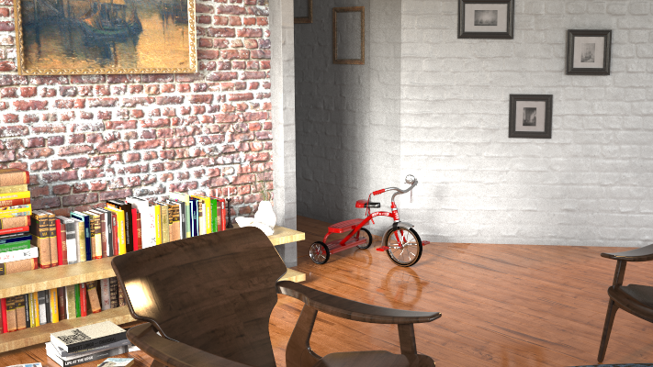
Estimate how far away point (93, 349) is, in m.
4.034
